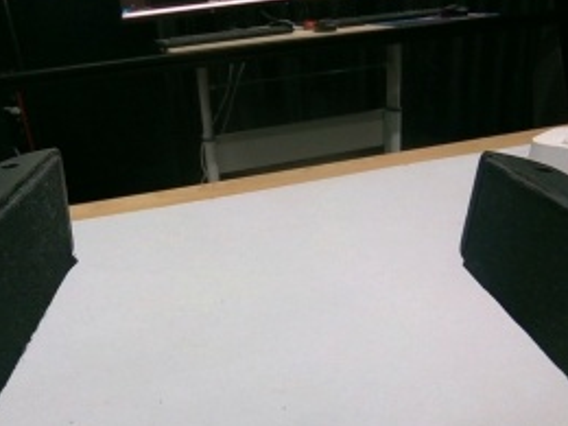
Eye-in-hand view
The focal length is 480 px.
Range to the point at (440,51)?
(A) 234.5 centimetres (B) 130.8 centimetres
A
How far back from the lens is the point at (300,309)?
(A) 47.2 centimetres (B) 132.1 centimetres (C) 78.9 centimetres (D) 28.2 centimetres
D
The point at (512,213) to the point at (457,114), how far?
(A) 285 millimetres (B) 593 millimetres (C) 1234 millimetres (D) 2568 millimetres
D
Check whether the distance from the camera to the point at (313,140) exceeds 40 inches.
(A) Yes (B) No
A
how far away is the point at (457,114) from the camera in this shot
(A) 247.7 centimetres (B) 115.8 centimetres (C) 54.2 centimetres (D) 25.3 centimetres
A
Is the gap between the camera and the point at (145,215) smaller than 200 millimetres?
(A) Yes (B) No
B
